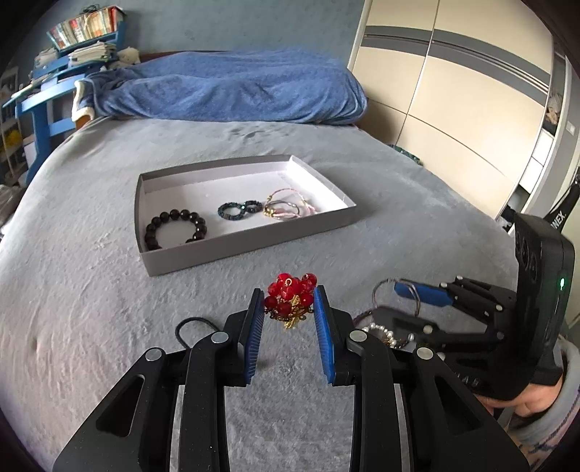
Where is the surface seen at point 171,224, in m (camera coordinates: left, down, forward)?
(0.156, -0.020, 0.263)

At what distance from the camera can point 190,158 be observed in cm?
42.9

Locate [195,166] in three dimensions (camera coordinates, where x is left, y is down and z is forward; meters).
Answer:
(0.159, -0.123, 0.335)

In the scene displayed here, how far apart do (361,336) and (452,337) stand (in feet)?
0.299

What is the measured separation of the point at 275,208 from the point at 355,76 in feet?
6.529

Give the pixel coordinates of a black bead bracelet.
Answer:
[176, 227]

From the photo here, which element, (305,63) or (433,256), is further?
(305,63)

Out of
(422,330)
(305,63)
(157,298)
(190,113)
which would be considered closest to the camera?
(422,330)

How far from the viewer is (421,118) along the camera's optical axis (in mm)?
1150

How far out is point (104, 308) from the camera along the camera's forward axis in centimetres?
15.7

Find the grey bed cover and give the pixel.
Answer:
[91, 291]

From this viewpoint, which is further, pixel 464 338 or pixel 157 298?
pixel 157 298

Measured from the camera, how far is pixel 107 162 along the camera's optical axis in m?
0.364

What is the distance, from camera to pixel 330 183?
0.364 metres

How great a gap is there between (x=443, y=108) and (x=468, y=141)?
272mm

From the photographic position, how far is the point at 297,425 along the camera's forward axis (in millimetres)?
127

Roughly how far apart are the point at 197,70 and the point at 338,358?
121.1 cm

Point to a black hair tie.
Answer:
(190, 329)

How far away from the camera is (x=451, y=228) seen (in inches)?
16.60

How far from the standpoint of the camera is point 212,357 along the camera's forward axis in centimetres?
6.6

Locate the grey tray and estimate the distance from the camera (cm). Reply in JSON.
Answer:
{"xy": [250, 240], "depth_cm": 24.4}
